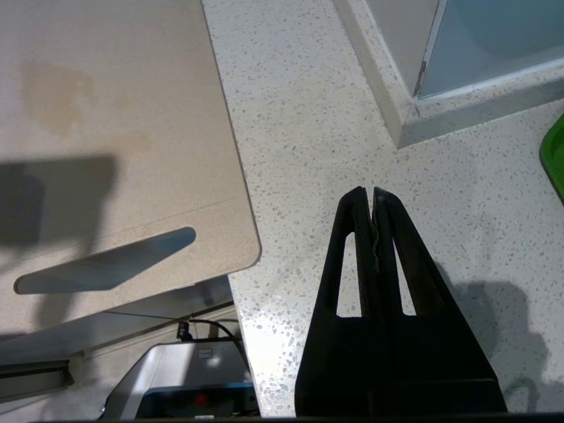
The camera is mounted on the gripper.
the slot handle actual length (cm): 13.9
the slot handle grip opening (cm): 3.2
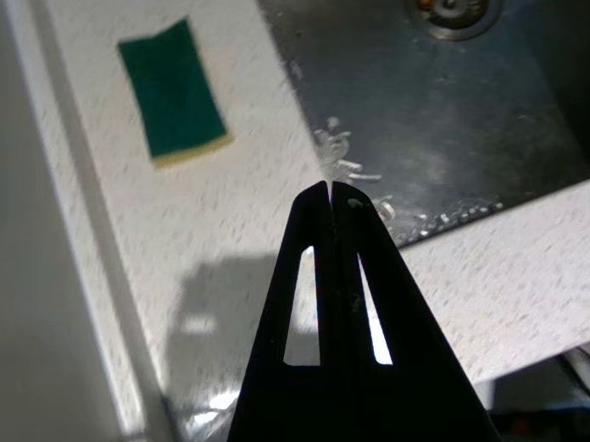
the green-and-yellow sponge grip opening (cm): 5.7
